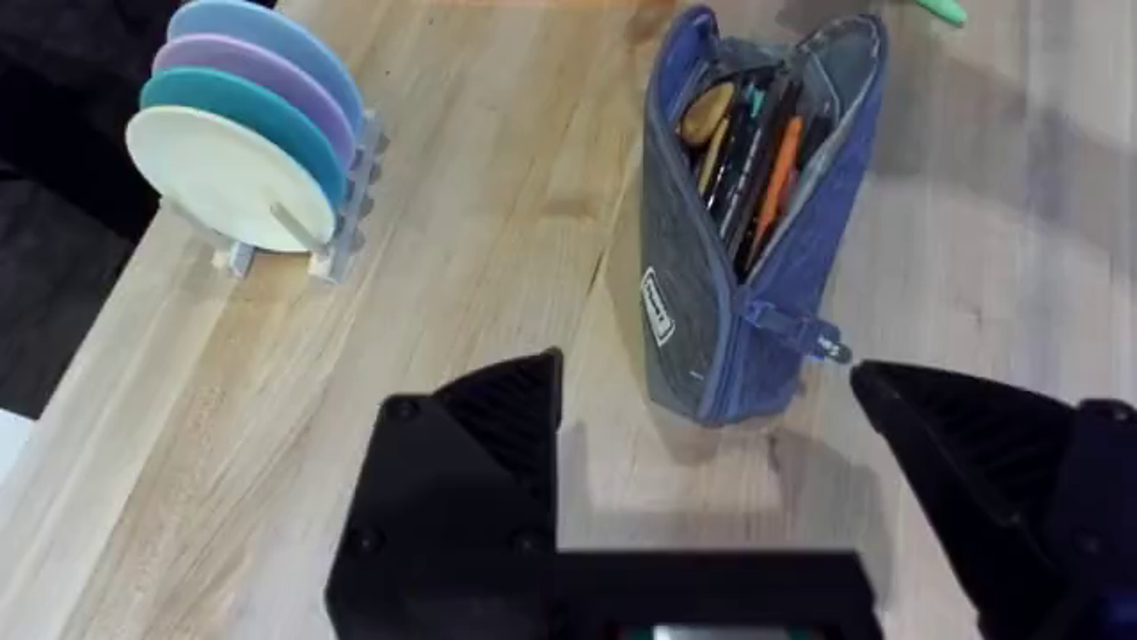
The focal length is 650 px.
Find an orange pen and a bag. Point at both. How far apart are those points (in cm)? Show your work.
Orange pen: at (787, 150), depth ~ 37.4 cm
Bag: at (732, 331), depth ~ 28.4 cm
Offset in the image plane ~ 11.8 cm
Depth offset = 37.4 - 28.4 = 9.0 cm
Straight-line distance = sqrt(offset in the image plane**2 + depth offset**2) = sqrt(11.8**2 + 9.0**2) = 14.8 cm
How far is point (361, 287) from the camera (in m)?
0.411
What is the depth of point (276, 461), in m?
0.375
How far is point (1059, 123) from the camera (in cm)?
38.9
